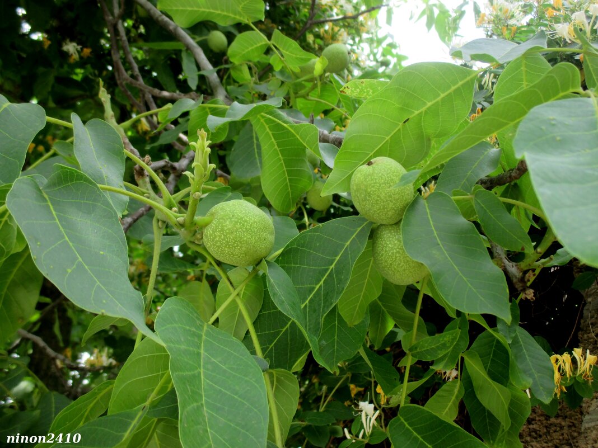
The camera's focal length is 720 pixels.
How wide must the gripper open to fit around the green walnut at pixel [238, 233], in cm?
4.0 cm

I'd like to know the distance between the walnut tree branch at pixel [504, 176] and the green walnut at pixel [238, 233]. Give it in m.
0.183 m

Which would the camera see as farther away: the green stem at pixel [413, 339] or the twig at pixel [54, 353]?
the twig

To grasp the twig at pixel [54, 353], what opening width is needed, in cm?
0.7 cm

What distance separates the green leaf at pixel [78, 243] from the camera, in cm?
38.4 cm

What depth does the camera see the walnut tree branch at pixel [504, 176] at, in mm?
483 mm

